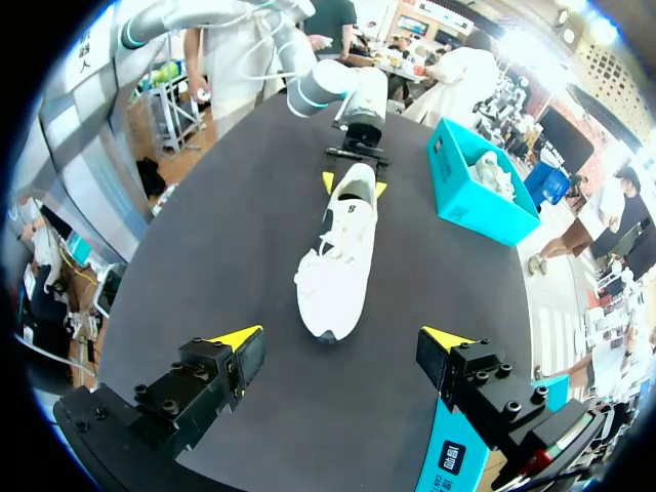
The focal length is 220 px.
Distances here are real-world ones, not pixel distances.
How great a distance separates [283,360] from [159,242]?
13.36 inches

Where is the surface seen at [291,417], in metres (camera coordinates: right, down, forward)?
(-0.075, 0.244, 0.243)

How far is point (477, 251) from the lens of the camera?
0.475m

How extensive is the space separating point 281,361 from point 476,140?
0.873 meters

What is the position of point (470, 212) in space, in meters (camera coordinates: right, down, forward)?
(0.316, -0.097, 0.459)

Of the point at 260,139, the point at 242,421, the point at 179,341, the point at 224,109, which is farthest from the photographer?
the point at 224,109

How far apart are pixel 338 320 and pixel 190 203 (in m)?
0.399

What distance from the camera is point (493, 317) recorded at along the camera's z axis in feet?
1.286

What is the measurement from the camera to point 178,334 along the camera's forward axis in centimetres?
25.9

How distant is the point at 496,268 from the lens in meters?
0.465

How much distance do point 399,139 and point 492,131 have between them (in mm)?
4080

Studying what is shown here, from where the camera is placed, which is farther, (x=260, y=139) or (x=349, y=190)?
(x=260, y=139)

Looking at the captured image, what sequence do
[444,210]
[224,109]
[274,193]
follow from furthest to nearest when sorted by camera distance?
[224,109]
[444,210]
[274,193]

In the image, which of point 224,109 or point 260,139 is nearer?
point 260,139

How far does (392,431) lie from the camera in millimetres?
253

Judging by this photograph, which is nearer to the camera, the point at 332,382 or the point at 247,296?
the point at 332,382

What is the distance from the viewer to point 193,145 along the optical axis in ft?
4.953

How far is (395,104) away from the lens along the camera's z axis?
77.50 inches

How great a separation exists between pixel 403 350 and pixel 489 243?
402 mm

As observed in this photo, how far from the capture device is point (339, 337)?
0.269 meters

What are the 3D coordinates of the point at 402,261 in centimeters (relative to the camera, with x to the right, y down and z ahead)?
(11.7, 1.9, 41.3)

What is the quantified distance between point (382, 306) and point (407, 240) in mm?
160

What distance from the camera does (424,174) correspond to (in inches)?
22.92
